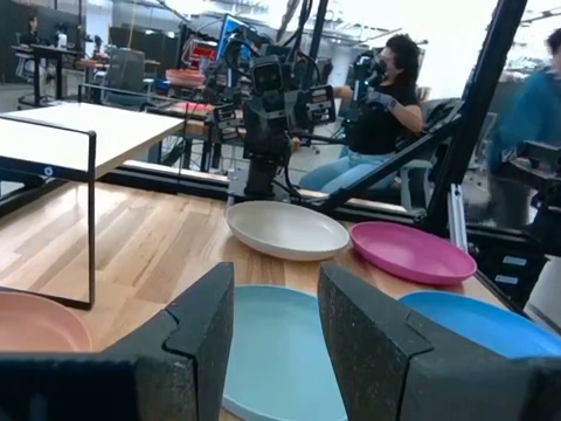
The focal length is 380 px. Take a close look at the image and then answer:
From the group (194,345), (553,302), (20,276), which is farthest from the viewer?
(553,302)

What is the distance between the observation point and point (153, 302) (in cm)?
39.7

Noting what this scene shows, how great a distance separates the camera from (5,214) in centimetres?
51.3

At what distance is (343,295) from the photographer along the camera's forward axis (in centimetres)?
8.5

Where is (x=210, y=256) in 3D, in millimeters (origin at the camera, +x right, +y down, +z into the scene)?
(-98, 65, 524)

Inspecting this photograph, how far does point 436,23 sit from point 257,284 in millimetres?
4605

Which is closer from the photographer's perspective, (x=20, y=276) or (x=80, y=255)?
(x=20, y=276)

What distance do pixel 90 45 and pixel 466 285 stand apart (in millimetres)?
4669

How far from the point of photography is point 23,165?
0.306 meters

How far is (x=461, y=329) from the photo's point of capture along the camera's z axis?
47.3 centimetres

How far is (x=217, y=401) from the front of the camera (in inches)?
3.03

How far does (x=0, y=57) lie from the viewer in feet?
13.782

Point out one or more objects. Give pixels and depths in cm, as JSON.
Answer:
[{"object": "teal-green plate", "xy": [278, 350], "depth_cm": 36.5}]

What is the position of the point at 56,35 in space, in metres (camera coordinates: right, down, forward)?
(-2.558, -2.002, 4.096)

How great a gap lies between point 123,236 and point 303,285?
0.266 metres

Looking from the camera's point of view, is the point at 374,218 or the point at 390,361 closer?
the point at 390,361

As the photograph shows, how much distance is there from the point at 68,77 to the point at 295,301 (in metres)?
4.881

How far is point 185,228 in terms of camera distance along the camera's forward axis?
59.9cm
